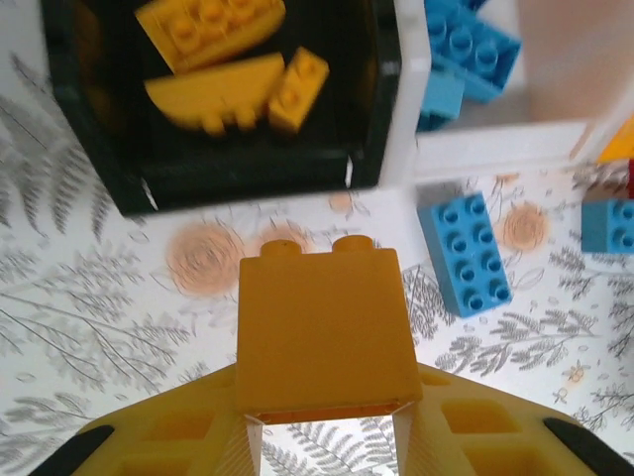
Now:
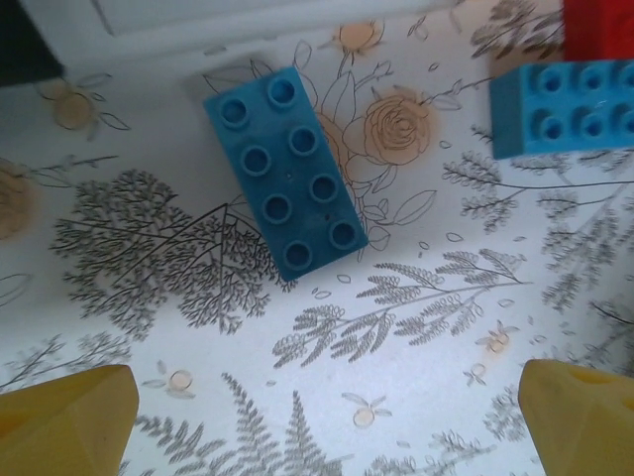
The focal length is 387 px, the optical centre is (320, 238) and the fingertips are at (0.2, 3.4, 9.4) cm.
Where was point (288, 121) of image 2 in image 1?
[477, 223]
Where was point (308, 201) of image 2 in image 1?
[485, 271]
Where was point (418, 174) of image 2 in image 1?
[534, 257]
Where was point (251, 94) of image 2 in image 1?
[460, 206]
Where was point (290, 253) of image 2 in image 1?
[472, 301]
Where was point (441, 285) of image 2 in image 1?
[542, 331]
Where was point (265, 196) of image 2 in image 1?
[460, 265]
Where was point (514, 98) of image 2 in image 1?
[601, 218]
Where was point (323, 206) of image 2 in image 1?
[492, 275]
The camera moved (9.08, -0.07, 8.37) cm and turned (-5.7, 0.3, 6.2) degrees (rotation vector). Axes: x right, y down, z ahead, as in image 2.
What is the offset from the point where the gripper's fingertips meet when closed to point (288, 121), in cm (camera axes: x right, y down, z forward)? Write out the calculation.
Match in image 1: (477, 223)
Lens distortion: small
Without the rotation = (477, 223) rotated by (5.7, -0.3, -6.2) degrees = (472, 167)
Disparity in x = 472 - 288 = 184 px
Pixels from centre = 472 - 320 = 152 px
Depth = (focal length * move right - pixels from centre * move ahead) / disparity = (387 * 9.08 - 152 * 8.37) / 184 = (3513.96 - 1272.24) / 184 = 2241.72 / 184 = 12.2 cm
Right of the camera = (x - centre x) * depth / focal length = (288 - 320) * 12.2 / 387 = -1.0 cm
Down from the camera = (y - centre y) * depth / focal length = (121 - 238) * 12.2 / 387 = -3.7 cm
Offset = (right, down, depth) - fingertips = (-1.0, -3.7, 12.2) - (0.2, 3.4, 9.4) = (-1.2, -7.1, 2.8) cm
Is that point where the fingertips would close? no
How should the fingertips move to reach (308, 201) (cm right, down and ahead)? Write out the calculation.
Match in image 1: (485, 271)
Lens distortion: small
Without the rotation = (485, 271) rotated by (5.7, -0.3, -6.2) degrees = (483, 215)
Disparity in x = 483 - 308 = 175 px
Pixels from centre = 483 - 320 = 163 px
Depth = (focal length * move right - pixels from centre * move ahead) / disparity = (387 * 9.08 - 163 * 8.37) / 175 = (3513.96 - 1364.31) / 175 = 2149.65 / 175 = 12.3 cm
Right of the camera = (x - centre x) * depth / focal length = (308 - 320) * 12.3 / 387 = -0.4 cm
Down from the camera = (y - centre y) * depth / focal length = (201 - 238) * 12.3 / 387 = -1.2 cm
Offset = (right, down, depth) - fingertips = (-0.4, -1.2, 12.3) - (0.2, 3.4, 9.4) = (-0.6, -4.6, 2.9) cm
Is that point where the fingertips would close? no
